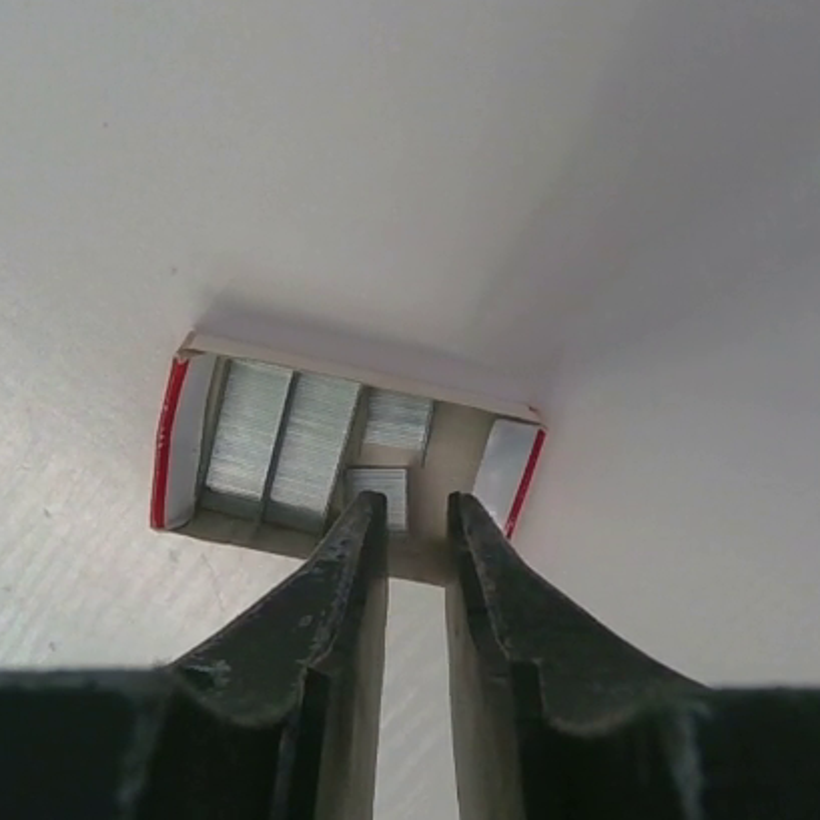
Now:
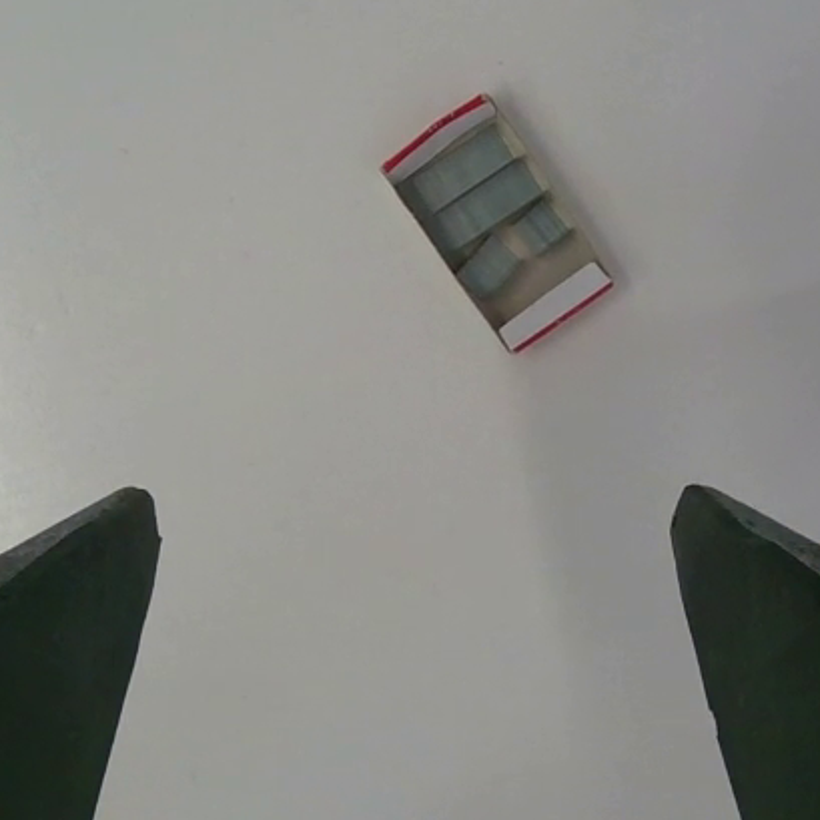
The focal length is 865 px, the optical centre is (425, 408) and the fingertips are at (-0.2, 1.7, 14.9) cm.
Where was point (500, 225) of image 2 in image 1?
[351, 445]
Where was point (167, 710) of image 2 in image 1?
out of view
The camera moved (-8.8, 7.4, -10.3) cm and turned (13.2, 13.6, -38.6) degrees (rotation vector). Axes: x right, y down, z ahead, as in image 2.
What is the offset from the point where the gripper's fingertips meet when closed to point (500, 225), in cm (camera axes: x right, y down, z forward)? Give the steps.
Match in image 1: (351, 445)
Lens distortion: small
Without the rotation = (351, 445) rotated by (-13.2, -13.6, 38.6) degrees = (70, 512)
Disparity in x = 70 - 500 = -430 px
Pixels from centre = 70 - 425 = -355 px
Depth = (focal length * move right - pixels from centre * move ahead) / disparity = (865 * (-8.8) - (-355) * (-10.3)) / (-430) = (-7612 - 3656.5) / (-430) = -11268.5 / (-430) = 26.2 cm
Right of the camera = (x - centre x) * depth / focal length = (500 - 425) * 26.2 / 865 = 2.3 cm
Down from the camera = (y - centre y) * depth / focal length = (225 - 408) * 26.2 / 865 = -5.5 cm
From the fingertips = (right, down, depth) - fingertips = (2.3, -5.5, 26.2) - (-0.2, 1.7, 14.9) = (2.5, -7.2, 11.3) cm
Between the fingers? no
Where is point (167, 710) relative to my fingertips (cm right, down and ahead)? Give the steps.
Match in image 1: out of view, so can't triangulate
Depth by eye ≈ 28.0 cm
Right of the camera = (x - centre x) * depth / focal length = (167 - 425) * 28.0 / 865 = -8.4 cm
Down from the camera = (y - centre y) * depth / focal length = (710 - 408) * 28.0 / 865 = 9.8 cm
From the fingertips = (right, down, depth) - fingertips = (-8.4, 9.8, 28.0) - (-0.2, 1.7, 14.9) = (-8.2, 8.1, 13.1) cm
Between the fingers? no
